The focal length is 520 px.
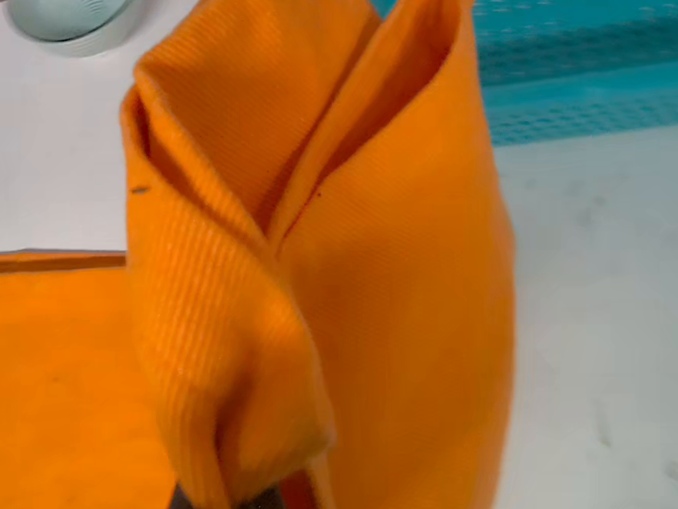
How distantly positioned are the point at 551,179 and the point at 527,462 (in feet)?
0.53

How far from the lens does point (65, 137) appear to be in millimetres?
372

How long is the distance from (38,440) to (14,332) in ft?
0.22

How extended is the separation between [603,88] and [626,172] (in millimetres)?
78

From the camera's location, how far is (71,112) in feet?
1.25

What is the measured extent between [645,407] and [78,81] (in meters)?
0.43

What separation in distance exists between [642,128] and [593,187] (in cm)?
5.3

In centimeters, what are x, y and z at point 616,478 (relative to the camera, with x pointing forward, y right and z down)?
(31.8, 13.4, 10.3)

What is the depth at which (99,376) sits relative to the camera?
310mm

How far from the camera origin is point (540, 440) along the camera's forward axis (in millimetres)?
322

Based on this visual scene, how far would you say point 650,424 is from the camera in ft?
1.07

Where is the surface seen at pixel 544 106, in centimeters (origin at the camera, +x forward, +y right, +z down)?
(31.8, 11.0, -7.9)

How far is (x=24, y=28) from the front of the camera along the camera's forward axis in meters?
0.34

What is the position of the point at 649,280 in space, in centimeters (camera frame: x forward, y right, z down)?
(35.2, 17.1, 1.0)

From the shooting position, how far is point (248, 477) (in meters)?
0.08

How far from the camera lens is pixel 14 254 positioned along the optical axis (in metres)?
0.34

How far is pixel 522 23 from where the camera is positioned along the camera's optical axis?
40.8cm
